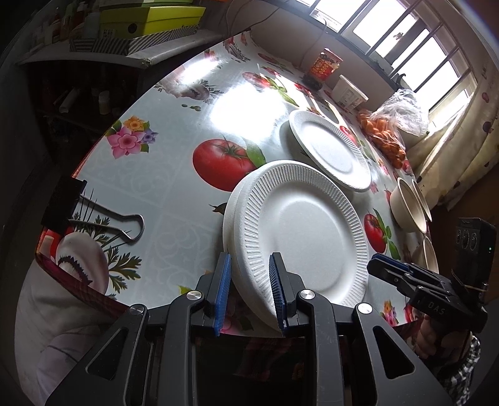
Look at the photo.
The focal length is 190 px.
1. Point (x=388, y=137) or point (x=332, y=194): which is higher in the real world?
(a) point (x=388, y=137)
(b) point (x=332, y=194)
a
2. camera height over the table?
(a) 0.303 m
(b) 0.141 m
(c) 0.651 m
b
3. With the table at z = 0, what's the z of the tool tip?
0.021 m
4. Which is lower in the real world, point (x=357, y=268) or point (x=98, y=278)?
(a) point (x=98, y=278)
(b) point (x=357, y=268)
a
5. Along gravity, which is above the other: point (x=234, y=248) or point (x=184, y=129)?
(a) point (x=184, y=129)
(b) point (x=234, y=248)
b
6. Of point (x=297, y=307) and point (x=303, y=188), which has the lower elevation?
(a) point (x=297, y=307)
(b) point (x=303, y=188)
b
